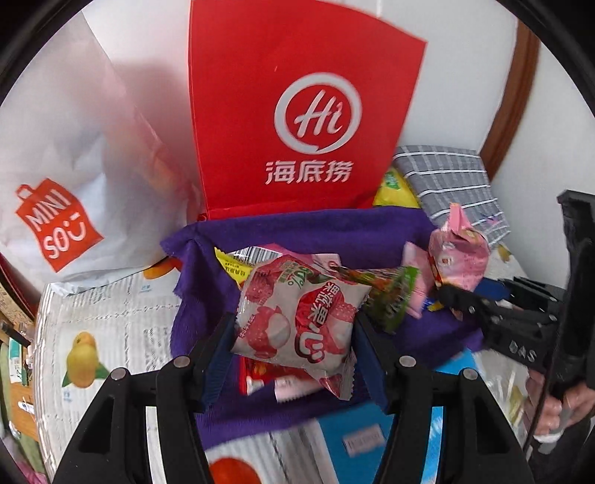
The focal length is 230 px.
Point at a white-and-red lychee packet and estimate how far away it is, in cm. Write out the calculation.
Pixel: (296, 313)
Endpoints: (240, 296), (350, 341)
Apparent size = sqrt((350 - 240)**2 + (341 - 296)**2) = 119 px
True size ~ 5.6 cm
Depth = focal length * true size / apparent size = 230 * 5.6 / 119 = 10.8 cm
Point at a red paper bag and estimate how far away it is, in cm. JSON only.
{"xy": [302, 89], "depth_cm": 15.4}
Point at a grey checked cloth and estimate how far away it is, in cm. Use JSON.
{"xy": [441, 175], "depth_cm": 34.3}
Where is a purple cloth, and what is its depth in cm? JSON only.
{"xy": [370, 237], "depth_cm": 29.8}
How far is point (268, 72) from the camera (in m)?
0.135
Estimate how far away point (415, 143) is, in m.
0.364
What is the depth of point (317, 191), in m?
0.254
